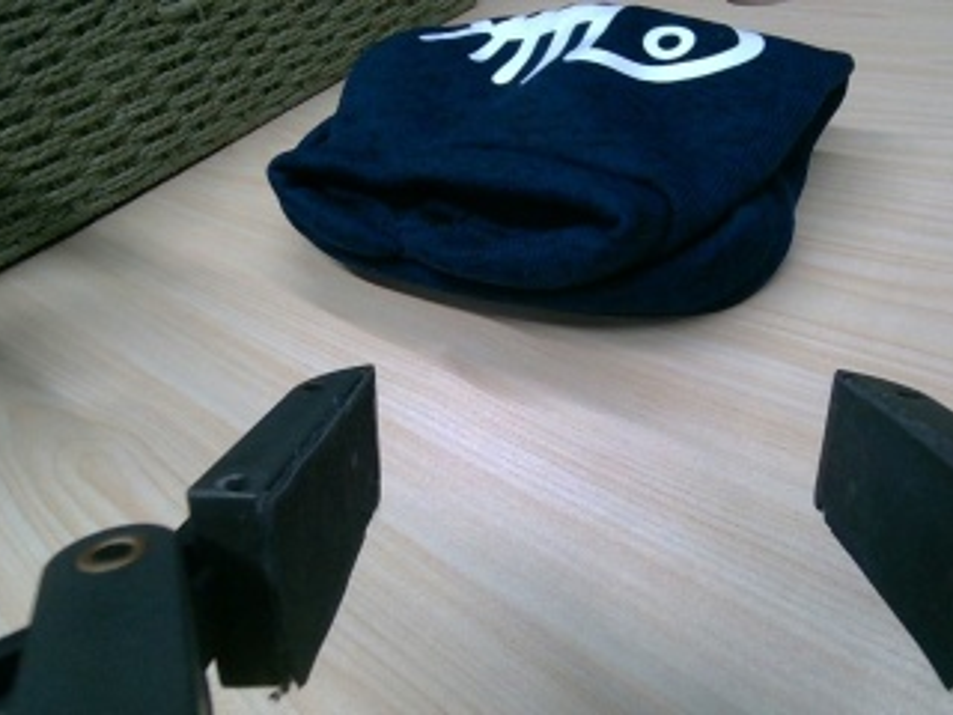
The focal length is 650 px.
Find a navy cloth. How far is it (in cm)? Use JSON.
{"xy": [552, 162], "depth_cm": 20.4}
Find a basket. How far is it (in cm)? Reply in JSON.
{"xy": [99, 90], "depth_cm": 32.2}
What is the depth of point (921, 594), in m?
0.075
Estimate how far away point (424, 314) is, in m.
0.239
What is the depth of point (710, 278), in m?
0.197
